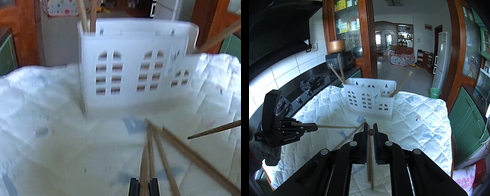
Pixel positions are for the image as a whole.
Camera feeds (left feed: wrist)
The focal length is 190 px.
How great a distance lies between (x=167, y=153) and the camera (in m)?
0.268

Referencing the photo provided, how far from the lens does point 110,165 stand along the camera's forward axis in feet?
0.815

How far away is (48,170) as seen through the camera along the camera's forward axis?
0.776 ft

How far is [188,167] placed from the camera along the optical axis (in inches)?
9.81

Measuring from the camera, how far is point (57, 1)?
338.3 centimetres

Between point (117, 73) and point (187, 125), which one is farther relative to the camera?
point (187, 125)

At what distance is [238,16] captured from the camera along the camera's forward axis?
3.799ft

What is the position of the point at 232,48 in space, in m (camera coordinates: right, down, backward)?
(0.750, -0.376, -1.165)

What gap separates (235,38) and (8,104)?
4.351ft

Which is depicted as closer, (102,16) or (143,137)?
(143,137)

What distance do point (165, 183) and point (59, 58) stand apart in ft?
7.066

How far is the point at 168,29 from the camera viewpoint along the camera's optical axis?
31.4 centimetres

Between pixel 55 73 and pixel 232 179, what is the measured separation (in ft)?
1.303

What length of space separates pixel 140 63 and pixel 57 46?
241.5cm

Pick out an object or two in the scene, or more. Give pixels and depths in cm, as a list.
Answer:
- white utensil caddy (136, 70): 27.6 cm
- white quilted cloth (16, 152): 25.4 cm

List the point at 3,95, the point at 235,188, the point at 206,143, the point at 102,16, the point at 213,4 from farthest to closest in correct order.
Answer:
the point at 102,16 → the point at 213,4 → the point at 3,95 → the point at 206,143 → the point at 235,188

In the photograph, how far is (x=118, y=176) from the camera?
0.235 metres

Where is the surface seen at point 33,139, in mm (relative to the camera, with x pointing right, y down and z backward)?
(-136, 57, -276)
